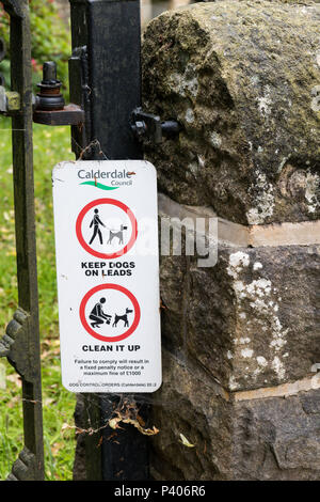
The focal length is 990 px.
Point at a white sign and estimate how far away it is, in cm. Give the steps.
Position in the image: (108, 276)
Edges: (104, 162), (112, 391)
Apparent span = √((112 − 104)² + (391 − 162)²) = 229 px
Actual span ≈ 30.3 cm
Distance = focal length × actual span ÷ apparent span = 990 × 30.3 ÷ 229 = 131.0 cm
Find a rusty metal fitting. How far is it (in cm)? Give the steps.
Position in the image: (49, 90)
Edges: (49, 61), (49, 110)
Apparent span = 110 − 61 = 49 px
Actual span ≈ 6.2 cm
Distance = focal length × actual span ÷ apparent span = 990 × 6.2 ÷ 49 = 125.3 cm
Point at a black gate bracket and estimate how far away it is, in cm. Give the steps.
Position in the image: (53, 102)
Edges: (44, 63), (63, 124)
Apparent span = √((63 − 44)² + (124 − 63)²) = 64 px
Actual span ≈ 8.0 cm
Distance = focal length × actual span ÷ apparent span = 990 × 8.0 ÷ 64 = 123.8 cm
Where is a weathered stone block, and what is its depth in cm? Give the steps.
Position in the image: (191, 421)
Edges: (181, 361), (196, 479)
Apparent span = √((196 − 181)² + (479 − 361)²) = 119 px
Actual span ≈ 15.7 cm
Distance = focal length × actual span ÷ apparent span = 990 × 15.7 ÷ 119 = 130.6 cm
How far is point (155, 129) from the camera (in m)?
1.24
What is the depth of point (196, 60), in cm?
120.5
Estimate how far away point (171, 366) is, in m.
1.35
